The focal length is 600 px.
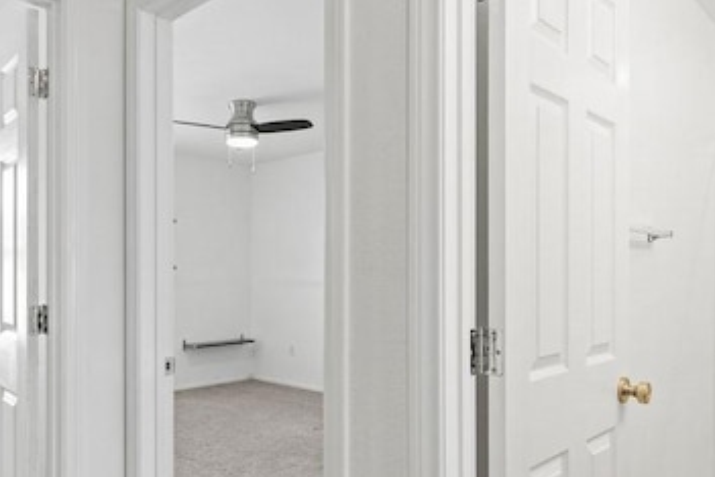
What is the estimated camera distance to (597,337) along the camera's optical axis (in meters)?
1.62

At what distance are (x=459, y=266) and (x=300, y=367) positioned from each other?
5.79 m

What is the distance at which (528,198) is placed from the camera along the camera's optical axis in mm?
1301

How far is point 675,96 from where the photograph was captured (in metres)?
2.83

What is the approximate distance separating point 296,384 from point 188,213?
229cm

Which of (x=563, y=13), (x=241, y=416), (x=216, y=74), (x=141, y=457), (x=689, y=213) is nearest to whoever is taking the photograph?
(x=563, y=13)

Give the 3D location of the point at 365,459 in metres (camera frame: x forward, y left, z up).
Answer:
(1.26, -0.01, -0.47)

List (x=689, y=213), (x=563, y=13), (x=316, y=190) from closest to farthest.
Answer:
(x=563, y=13) → (x=689, y=213) → (x=316, y=190)

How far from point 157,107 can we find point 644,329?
77.4 inches

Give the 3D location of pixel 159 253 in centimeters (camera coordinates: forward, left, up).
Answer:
(193, 66, -5)

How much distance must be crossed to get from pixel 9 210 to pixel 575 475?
193 cm

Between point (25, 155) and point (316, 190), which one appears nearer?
point (25, 155)

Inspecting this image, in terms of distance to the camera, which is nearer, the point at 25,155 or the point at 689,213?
the point at 25,155

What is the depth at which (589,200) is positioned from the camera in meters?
1.59

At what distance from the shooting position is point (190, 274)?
663cm

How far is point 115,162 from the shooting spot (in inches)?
74.8

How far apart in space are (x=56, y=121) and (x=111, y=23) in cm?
39

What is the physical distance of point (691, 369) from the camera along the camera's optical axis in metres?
3.01

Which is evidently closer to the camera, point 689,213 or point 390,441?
point 390,441

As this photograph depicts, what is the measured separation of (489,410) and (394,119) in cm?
61

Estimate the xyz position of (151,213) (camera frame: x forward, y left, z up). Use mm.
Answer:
(1912, 678, 83)

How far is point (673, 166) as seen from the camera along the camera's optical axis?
2798 mm

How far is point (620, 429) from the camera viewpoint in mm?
1740
